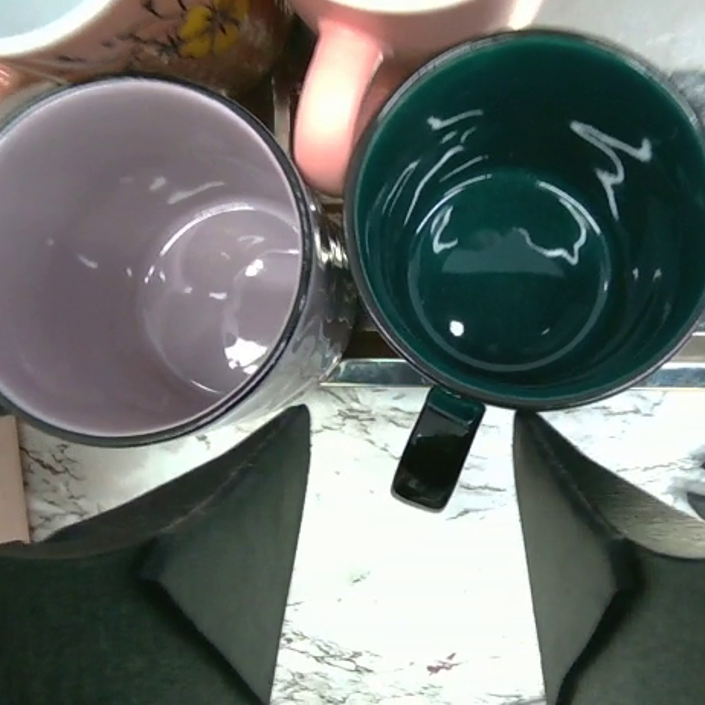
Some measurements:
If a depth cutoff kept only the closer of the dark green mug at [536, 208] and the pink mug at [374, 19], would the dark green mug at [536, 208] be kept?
No.
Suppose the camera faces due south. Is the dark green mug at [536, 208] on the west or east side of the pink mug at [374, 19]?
West.
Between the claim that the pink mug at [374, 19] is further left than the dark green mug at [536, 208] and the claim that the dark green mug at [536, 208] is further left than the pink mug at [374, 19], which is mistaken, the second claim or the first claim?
The second claim.
